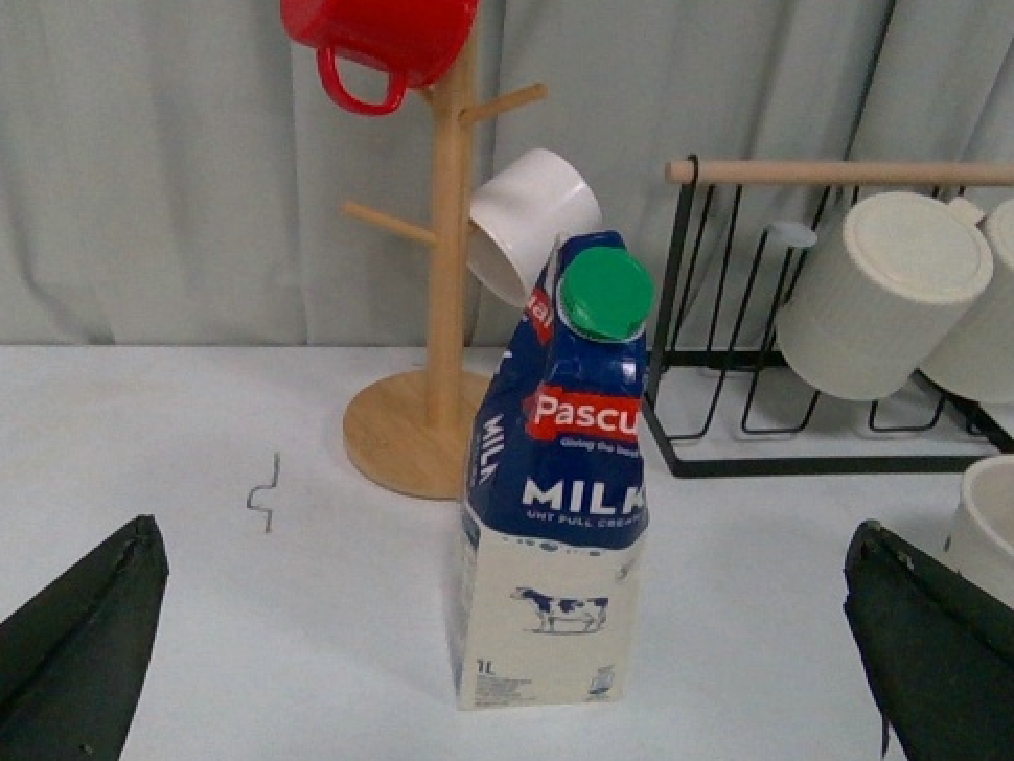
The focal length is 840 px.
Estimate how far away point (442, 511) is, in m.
0.48
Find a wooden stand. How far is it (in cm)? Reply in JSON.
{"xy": [406, 423], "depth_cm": 53.2}
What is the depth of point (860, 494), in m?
0.50
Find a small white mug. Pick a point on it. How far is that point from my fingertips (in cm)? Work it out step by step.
Where the fingertips would meet: at (487, 527), depth ≈ 10.2 cm
Small white mug: at (889, 281), depth ≈ 41.6 cm
Forward = object depth − fingertip depth = 41.6 − 10.2 = 31.4 cm
Right of the fingertips ≈ 23.0 cm
Down from the fingertips ≈ -5.6 cm
Straight-line distance = √(forward² + right² + down²) = √(31.4² + 23.0² + (-5.6)²) = 39.3 cm
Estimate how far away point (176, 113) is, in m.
0.51
